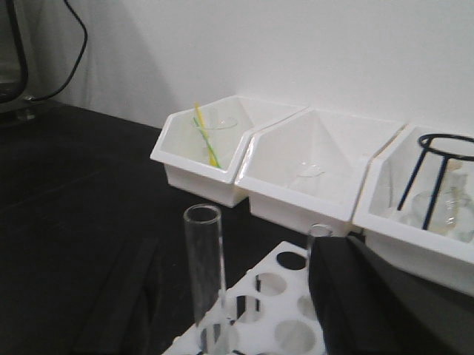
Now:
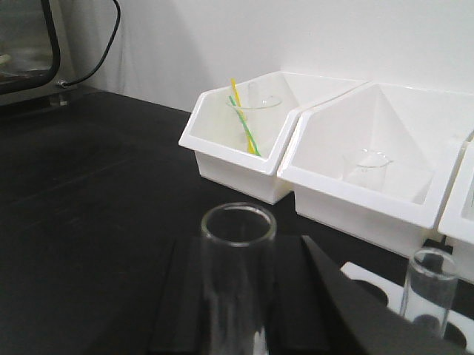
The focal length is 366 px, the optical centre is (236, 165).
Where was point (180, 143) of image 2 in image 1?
[151, 157]
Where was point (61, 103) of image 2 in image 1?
[28, 116]
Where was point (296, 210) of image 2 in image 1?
[251, 211]
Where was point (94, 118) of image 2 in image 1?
[63, 132]
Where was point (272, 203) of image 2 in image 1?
[231, 206]
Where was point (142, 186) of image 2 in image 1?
[117, 194]
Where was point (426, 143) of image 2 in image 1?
[352, 157]
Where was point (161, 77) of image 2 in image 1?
[127, 94]
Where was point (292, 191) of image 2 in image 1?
[247, 197]
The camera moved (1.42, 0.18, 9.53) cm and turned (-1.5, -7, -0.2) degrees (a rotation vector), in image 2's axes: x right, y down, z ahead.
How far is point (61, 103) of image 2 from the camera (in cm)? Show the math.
Same point in image 1: (28, 116)
Lens distortion: small
With the camera's turn undone = (28, 116) rotated by (1.5, 7, 0.2) degrees = (83, 109)
Parallax in x = 83 − 61 = 22 px
Pixels from centre = 83 − 236 = -153 px
Depth = (focal length × move right − pixels from centre × move ahead) ÷ parallax = (366 × 1.42 − (-153) × 9.53) ÷ 22 = (519.72 − (-1458.09)) ÷ 22 = 1977.81 ÷ 22 = 89.9 cm
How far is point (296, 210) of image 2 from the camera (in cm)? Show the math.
Same point in image 1: (251, 211)
Lens distortion: small
With the camera's turn undone = (251, 211) rotated by (1.5, 7, 0.2) degrees = (296, 202)
Parallax in y = 202 − 210 = -8 px, too small to triangulate
Estimated depth ≈ 42.6 cm
